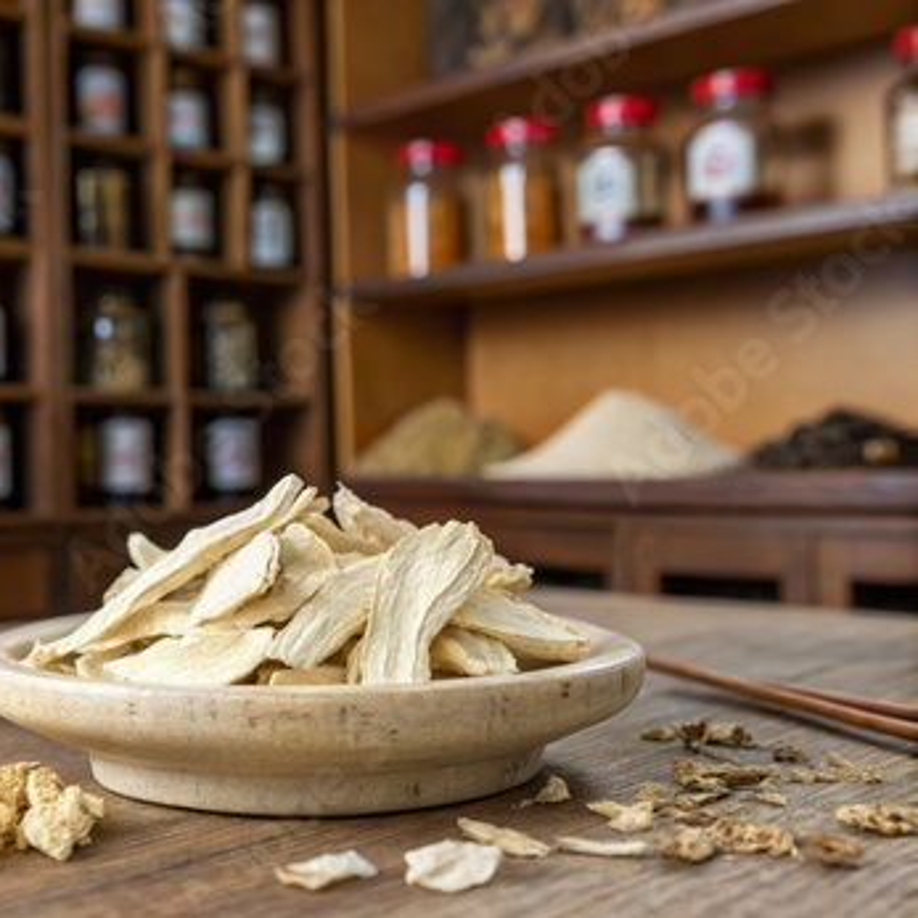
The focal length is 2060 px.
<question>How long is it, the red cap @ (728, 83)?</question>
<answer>It's 7 cm long.</answer>
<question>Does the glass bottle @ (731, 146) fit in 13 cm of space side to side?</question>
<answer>Yes</answer>
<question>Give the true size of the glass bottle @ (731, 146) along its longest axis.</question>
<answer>Approximately 13 cm.</answer>
